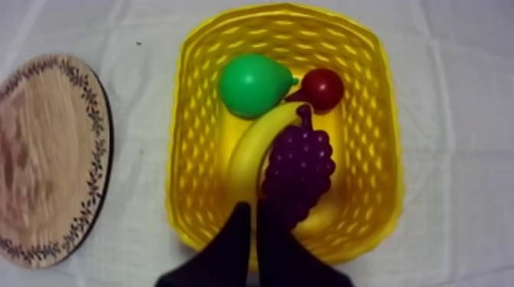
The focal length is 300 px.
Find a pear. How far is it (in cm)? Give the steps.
Position in the image: (252, 83)
Endpoints: (226, 107), (277, 62)
Apparent size = sqrt((277 - 226)^2 + (107 - 62)^2) = 68 px
Actual size: about 6.8 cm
Depth = focal length * actual size / apparent size = 300 * 6.8 / 68 = 30.0 cm
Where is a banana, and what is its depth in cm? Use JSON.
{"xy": [252, 149], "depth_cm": 29.0}
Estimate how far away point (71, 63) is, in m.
0.34
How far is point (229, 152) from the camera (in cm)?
32.3
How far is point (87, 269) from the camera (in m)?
0.29
